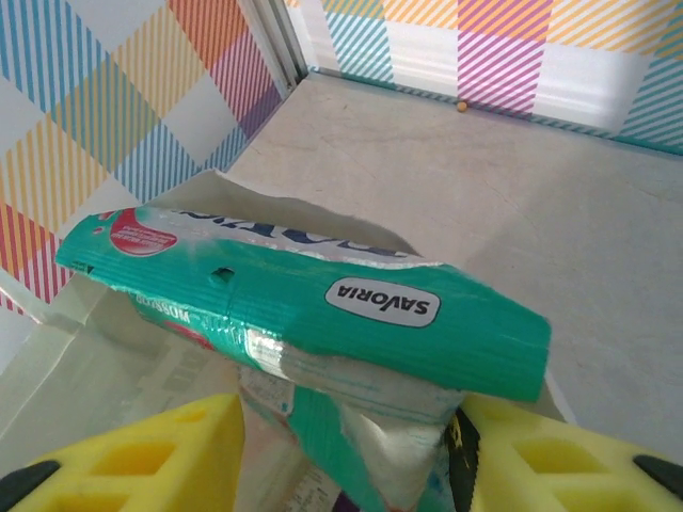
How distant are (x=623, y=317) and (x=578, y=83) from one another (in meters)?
0.228

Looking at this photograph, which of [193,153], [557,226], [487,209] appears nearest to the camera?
[557,226]

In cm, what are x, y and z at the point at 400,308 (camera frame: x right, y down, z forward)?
(1.2, 0.9, 7.7)

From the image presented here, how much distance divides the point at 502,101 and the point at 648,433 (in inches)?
13.77

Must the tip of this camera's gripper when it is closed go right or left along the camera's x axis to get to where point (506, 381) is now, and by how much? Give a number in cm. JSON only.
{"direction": "right", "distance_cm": 2.6}

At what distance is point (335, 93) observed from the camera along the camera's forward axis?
0.550m

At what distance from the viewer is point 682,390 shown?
298 mm

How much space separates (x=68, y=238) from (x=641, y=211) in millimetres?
429

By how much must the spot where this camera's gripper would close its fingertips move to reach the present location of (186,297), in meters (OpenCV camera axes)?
(-0.036, -0.026, 0.002)

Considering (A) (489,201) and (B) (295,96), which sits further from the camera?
(B) (295,96)

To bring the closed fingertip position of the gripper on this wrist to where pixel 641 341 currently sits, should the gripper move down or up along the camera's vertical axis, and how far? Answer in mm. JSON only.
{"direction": "down", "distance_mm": 30}

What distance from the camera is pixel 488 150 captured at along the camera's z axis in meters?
0.443

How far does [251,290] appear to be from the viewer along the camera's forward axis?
89 mm

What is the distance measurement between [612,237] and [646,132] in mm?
126

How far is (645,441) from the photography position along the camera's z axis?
11.38 inches

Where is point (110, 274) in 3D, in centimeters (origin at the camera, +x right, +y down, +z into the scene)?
(-6.0, 0.5, 11.0)

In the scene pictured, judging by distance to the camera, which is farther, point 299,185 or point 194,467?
point 299,185

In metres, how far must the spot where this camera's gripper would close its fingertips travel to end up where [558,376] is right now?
0.292

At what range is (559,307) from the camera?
0.347 meters

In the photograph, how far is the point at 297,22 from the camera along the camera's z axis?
0.550 meters

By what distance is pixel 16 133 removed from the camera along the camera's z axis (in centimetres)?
38.0

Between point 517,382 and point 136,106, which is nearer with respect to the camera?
point 517,382

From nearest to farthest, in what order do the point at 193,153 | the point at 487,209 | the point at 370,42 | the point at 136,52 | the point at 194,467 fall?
the point at 194,467 → the point at 487,209 → the point at 136,52 → the point at 370,42 → the point at 193,153

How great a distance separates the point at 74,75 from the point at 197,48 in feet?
0.495

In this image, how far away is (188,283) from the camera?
97 millimetres

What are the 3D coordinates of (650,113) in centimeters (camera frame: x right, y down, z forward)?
(29.3, -13.4, 38.7)

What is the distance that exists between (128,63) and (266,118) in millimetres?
227
